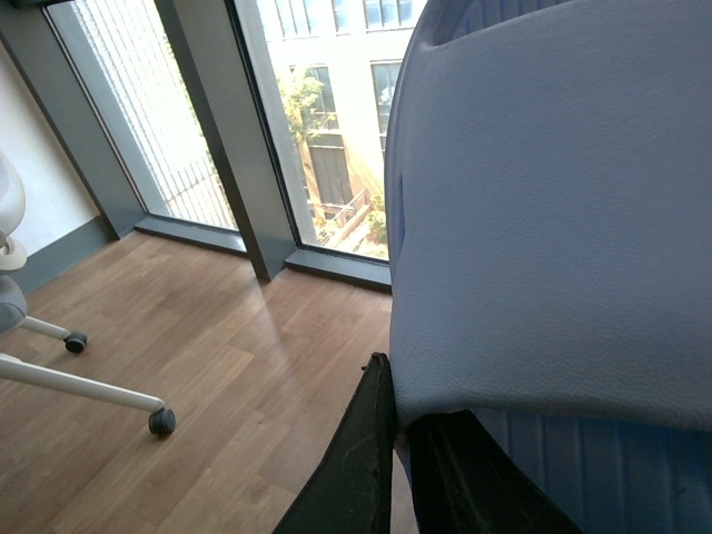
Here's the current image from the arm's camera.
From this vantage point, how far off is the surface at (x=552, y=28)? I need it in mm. ~80 millimeters
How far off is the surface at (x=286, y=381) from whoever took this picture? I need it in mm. ~1020 millimeters
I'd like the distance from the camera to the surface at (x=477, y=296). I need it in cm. ~7.2 centimeters
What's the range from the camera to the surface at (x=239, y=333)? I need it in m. ~1.188 meters
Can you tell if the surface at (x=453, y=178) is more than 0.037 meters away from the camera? Yes
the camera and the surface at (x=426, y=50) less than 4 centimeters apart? No
